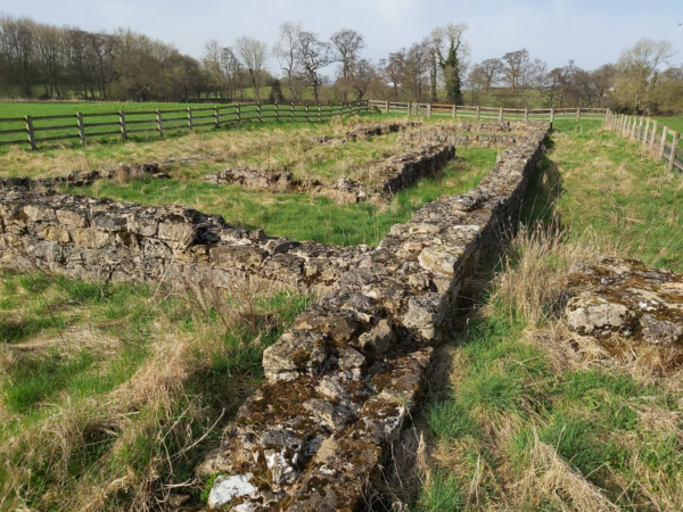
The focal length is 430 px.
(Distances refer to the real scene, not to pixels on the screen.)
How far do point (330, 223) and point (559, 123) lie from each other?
1165 inches

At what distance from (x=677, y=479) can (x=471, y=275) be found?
105 inches

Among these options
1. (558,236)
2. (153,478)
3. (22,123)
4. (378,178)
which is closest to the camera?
(153,478)

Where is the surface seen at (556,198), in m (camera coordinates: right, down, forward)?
(5.08, -1.36, 10.12)

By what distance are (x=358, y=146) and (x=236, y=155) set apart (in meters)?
5.56

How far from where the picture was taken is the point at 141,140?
19.2 metres

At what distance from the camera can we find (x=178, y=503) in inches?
86.4

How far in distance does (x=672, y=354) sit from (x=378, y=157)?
1354 cm

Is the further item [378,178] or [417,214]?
[378,178]

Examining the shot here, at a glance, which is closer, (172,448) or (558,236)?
(172,448)

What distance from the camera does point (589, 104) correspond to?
197 ft

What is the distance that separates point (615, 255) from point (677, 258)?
2.49 m

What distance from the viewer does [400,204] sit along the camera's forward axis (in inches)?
360

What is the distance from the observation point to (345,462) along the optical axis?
2125 millimetres

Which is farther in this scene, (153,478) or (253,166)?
(253,166)

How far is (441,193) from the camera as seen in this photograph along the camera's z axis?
34.8 feet

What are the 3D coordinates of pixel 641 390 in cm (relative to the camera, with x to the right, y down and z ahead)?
(193, 87, 276)

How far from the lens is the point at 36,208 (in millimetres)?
6055

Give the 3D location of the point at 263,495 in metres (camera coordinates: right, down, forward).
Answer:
(-0.37, 1.13, 2.02)

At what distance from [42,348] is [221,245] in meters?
2.13

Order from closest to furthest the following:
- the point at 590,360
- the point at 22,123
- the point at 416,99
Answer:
the point at 590,360 < the point at 22,123 < the point at 416,99

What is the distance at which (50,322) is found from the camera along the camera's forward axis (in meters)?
4.62

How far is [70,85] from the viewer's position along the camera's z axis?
62.5m
